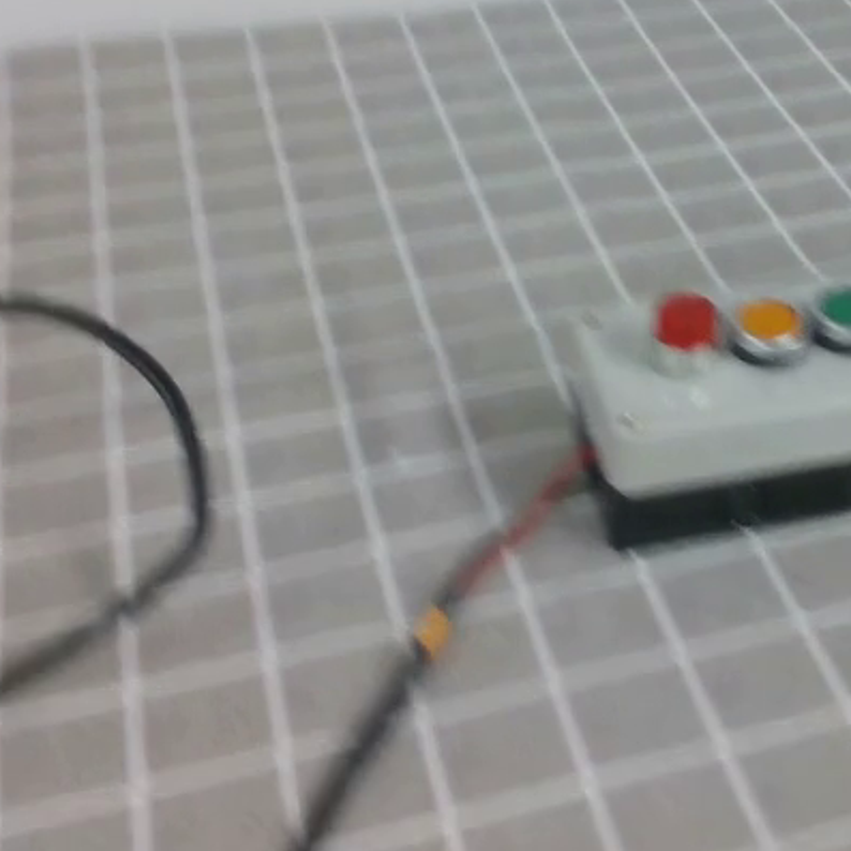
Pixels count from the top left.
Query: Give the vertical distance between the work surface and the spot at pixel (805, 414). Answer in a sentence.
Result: Its height is 63 mm.
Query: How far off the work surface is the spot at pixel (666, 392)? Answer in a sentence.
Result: It's 66 mm up.
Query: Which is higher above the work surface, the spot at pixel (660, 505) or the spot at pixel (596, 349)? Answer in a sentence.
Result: It's the spot at pixel (596, 349).
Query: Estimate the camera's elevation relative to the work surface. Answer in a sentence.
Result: It's 396 mm up.
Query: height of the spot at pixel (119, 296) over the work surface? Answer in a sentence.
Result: It's 0 mm up.
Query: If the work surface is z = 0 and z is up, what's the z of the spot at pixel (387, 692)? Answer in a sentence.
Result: It's 0 mm up.
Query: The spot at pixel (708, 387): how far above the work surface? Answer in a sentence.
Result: Its height is 66 mm.
